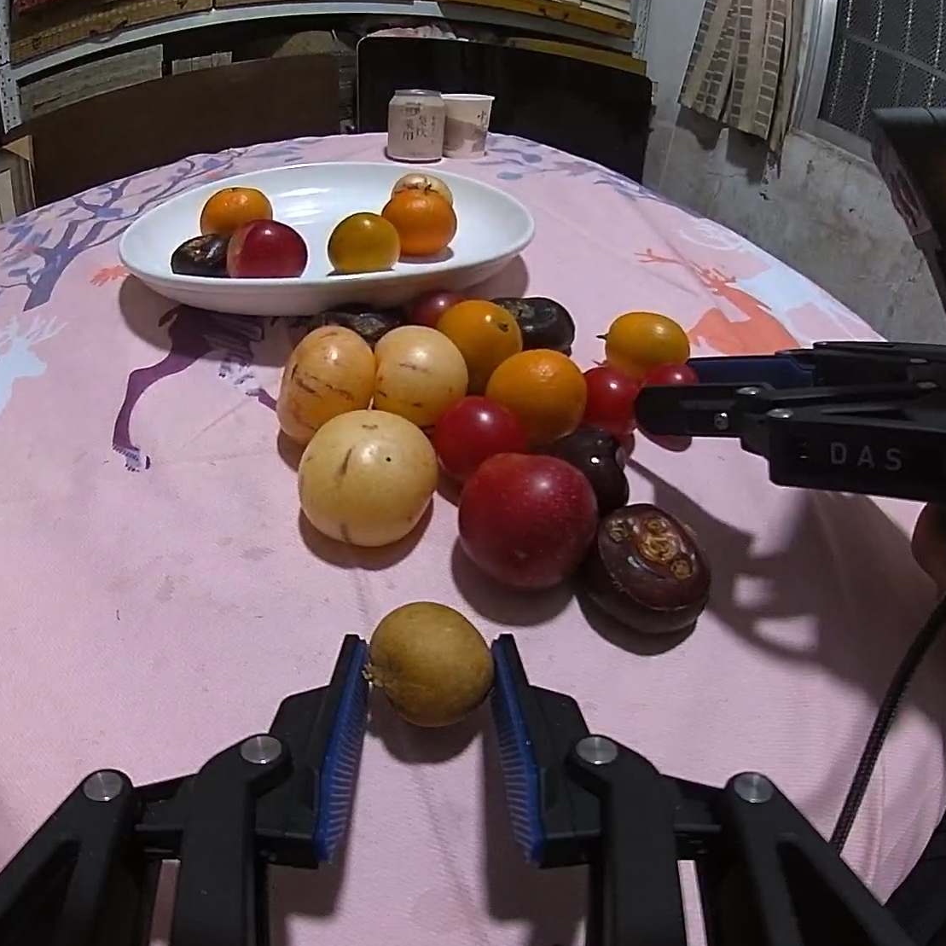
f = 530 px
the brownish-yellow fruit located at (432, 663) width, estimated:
3 cm
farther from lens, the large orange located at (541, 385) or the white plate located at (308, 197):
the white plate
